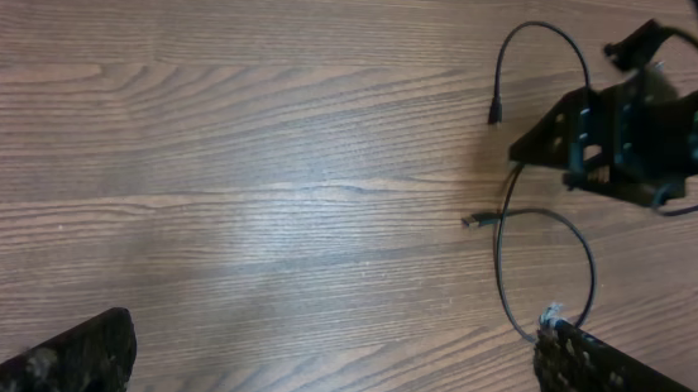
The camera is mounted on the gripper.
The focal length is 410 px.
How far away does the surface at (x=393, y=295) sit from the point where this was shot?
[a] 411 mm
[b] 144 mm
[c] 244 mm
a
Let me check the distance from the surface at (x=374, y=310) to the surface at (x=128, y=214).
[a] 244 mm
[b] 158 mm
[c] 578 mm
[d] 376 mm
a
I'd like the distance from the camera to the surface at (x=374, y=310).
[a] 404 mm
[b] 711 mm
a
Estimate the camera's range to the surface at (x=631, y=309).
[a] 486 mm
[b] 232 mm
a
